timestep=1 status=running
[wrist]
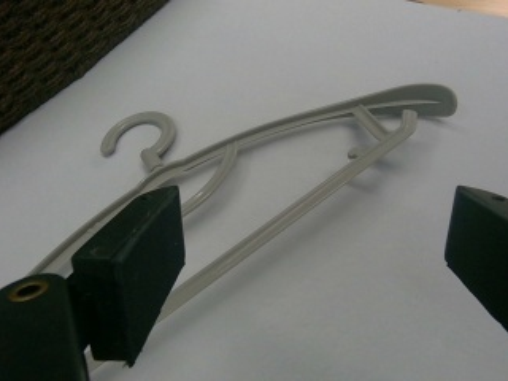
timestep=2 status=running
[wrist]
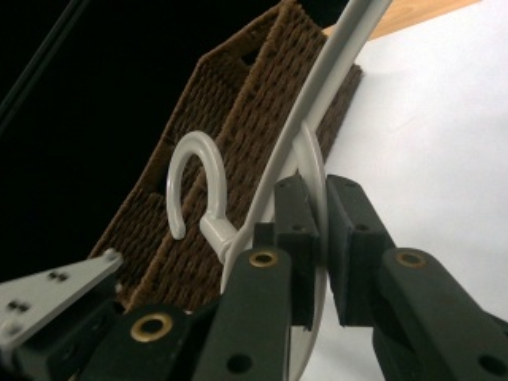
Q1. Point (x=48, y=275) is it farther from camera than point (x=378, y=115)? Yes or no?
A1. no

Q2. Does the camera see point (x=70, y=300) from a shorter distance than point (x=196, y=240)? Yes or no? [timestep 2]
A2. yes

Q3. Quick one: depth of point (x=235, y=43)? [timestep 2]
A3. Measured from the camera, point (x=235, y=43) is 47.0 centimeters away.

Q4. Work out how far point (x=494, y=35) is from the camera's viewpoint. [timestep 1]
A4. Relative to the camera, point (x=494, y=35) sits at a depth of 30.5 centimeters.

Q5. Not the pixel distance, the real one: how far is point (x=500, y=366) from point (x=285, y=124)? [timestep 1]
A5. distance from point (x=500, y=366) to point (x=285, y=124) is roughly 21.1 centimeters

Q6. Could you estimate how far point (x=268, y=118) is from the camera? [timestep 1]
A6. The camera depth at point (x=268, y=118) is 29.5 centimeters.

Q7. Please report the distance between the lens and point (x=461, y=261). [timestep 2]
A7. The camera depth at point (x=461, y=261) is 21.5 centimeters.

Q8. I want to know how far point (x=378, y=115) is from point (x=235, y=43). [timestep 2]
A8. A string stretched from point (x=378, y=115) to point (x=235, y=43) would measure 23.3 centimeters.

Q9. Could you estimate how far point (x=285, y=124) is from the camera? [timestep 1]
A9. The estimated depth of point (x=285, y=124) from the camera is 28.1 centimeters.

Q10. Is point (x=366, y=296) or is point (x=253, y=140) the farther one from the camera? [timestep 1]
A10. Between point (x=366, y=296) and point (x=253, y=140), the greater distance from the camera belongs to point (x=253, y=140).

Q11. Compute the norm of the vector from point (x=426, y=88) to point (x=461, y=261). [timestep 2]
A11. The real-world distance between point (x=426, y=88) and point (x=461, y=261) is approximately 17.1 centimeters.

